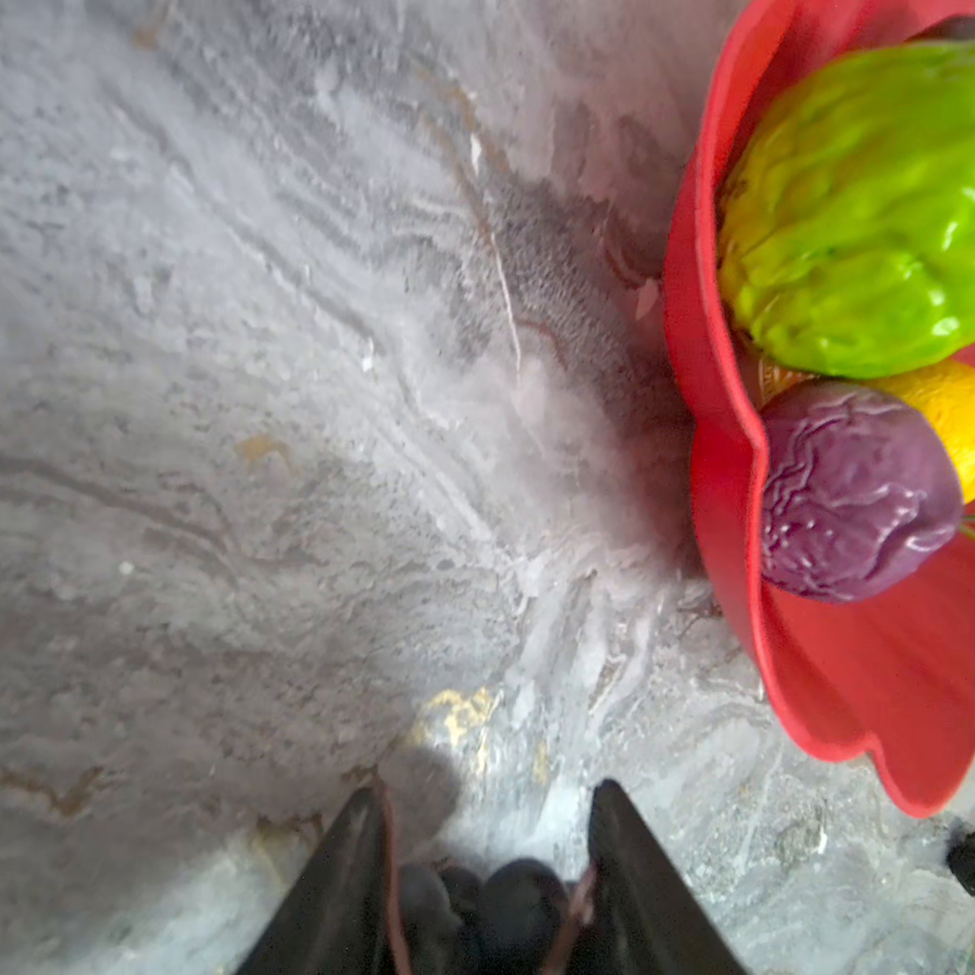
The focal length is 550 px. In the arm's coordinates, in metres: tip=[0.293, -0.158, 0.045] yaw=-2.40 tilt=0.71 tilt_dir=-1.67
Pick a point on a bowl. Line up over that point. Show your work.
Bowl: pixel (877, 672)
Going straight down, the gripper lands at: (397, 744)
Error right in the picture ~ 0.164 m
Error up in the picture ~ -0.005 m (measured in the arm's xy plane; from this camera angle, the point appears above the landing spot)
Picture right, in the arm's axes = (cos(yaw), sin(yaw)) = (cos(-2.40), sin(-2.40)) = (-0.737, -0.675)
Picture up, in the arm's axes = (-sin(yaw), cos(yaw)) = (0.675, -0.737)
Move = error right * picture right + error up * picture up = 0.164 * (-0.737, -0.675) + (-0.005) * (0.675, -0.737) = (-0.124, -0.107) m
Target = tip + move = (0.293, -0.158) + (-0.124, -0.107) = (0.169, -0.265) m
Distance to move = sqrt((-0.124)**2 + (-0.107)**2) = 0.164 m
Lined up before moving (within 0.02 m)? 0.164 >= 0.02, so no
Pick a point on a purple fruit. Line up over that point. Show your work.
Purple fruit: pixel (860, 499)
Going straight down, the gripper lands at: (397, 744)
Error right in the picture ~ 0.104 m
Error up in the picture ~ 0.051 m
Picture right, in the arm's axes = (cos(yaw), sin(yaw)) = (cos(-2.40), sin(-2.40)) = (-0.737, -0.675)
Picture up, in the arm's axes = (-sin(yaw), cos(yaw)) = (0.675, -0.737)
Move = error right * picture right + error up * picture up = 0.104 * (-0.737, -0.675) + 0.051 * (0.675, -0.737) = (-0.042, -0.108) m
Target = tip + move = (0.293, -0.158) + (-0.042, -0.108) = (0.251, -0.266) m
Distance to move = sqrt((-0.042)**2 + (-0.108)**2) = 0.116 m
Lined up before moving (within 0.02 m)? 0.116 >= 0.02, so no
